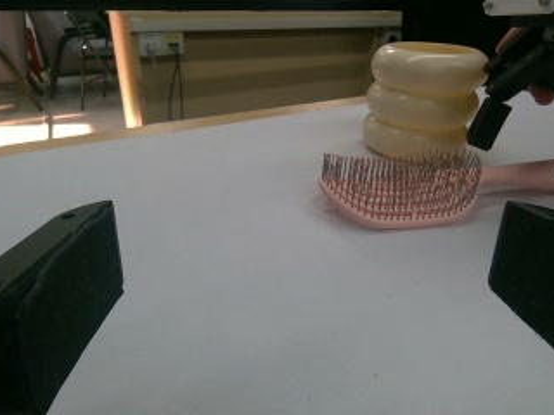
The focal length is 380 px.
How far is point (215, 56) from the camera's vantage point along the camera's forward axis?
1.547 meters

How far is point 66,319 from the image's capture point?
2.72 inches

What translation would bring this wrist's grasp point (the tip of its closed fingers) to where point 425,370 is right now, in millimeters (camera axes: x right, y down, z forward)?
(60, 71, 57)

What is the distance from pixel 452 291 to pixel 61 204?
278 millimetres

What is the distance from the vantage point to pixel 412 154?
13.99 inches

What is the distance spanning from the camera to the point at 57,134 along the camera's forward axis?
240.1 centimetres

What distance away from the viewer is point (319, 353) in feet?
0.570

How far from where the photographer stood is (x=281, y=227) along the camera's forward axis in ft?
0.874

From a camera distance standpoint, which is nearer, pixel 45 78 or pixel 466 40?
pixel 466 40

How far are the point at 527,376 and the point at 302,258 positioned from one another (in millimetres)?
124

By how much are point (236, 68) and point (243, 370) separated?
1.602 metres

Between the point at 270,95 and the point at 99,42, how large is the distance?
6.966 ft

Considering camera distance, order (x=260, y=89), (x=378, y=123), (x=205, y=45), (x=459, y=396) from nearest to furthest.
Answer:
(x=459, y=396)
(x=378, y=123)
(x=205, y=45)
(x=260, y=89)

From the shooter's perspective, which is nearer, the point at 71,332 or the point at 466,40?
the point at 71,332

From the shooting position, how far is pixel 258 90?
170.9cm

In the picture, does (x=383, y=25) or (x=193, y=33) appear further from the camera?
(x=383, y=25)

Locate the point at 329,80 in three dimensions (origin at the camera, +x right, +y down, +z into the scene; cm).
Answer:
(25.8, -62.6, 185.5)

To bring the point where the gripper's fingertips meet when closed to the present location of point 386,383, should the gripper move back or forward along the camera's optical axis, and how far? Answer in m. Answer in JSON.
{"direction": "forward", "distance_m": 0.050}

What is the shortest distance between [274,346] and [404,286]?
8.7 cm

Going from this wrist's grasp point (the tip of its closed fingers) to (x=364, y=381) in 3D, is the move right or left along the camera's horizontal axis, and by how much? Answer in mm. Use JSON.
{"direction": "right", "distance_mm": 31}

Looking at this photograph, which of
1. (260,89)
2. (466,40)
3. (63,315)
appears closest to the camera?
(63,315)

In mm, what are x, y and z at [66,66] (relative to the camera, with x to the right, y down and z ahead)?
(-1865, -1251, 3248)

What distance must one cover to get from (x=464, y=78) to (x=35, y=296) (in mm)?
350

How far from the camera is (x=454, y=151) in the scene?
359 mm

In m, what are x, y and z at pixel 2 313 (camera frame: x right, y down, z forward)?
(-0.041, 0.016, 0.055)

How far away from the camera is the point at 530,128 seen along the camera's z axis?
47.7 centimetres

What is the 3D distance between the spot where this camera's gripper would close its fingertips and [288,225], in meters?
0.157
